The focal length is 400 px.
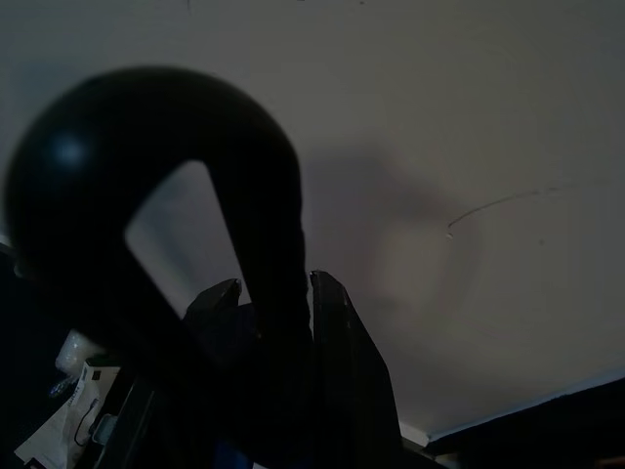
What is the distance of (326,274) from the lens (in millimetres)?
107

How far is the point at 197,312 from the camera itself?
8.7cm

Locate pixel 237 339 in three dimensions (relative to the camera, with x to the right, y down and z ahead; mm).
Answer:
(-14, 21, 76)

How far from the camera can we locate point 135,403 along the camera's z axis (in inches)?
2.61

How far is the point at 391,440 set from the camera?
61mm

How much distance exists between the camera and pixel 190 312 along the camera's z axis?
87 millimetres

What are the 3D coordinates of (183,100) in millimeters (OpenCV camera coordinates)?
(-22, -21, 66)

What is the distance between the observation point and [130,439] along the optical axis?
63 mm

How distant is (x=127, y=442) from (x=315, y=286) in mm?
49

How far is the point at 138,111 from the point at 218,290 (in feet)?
0.152

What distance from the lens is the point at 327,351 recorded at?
7.1 cm

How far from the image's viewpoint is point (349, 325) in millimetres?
77

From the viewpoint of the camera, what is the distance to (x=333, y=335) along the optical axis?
7.4cm

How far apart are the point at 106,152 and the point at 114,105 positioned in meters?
0.050

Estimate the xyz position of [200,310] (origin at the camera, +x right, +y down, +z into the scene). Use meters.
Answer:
(-0.025, 0.018, 0.089)
